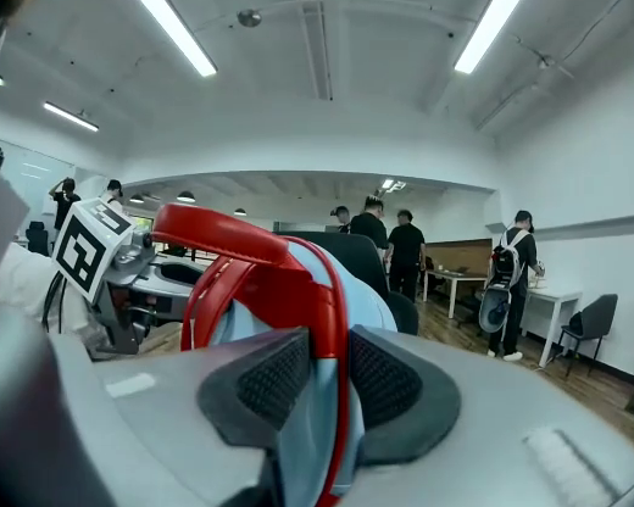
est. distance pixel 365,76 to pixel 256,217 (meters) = 5.33
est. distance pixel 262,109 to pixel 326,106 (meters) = 1.04
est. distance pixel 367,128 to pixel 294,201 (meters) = 4.09
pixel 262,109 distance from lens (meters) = 2.41
